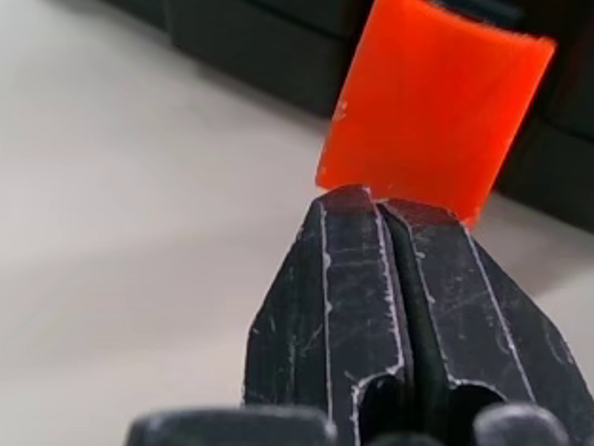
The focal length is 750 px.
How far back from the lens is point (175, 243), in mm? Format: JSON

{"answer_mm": 136}

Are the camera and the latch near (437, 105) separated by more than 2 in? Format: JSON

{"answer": true}

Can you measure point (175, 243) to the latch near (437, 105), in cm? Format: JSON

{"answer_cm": 5.4}

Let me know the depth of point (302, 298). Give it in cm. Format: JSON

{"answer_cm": 7.0}

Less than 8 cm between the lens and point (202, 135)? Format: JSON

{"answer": false}

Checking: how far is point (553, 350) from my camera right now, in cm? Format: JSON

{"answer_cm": 6.5}

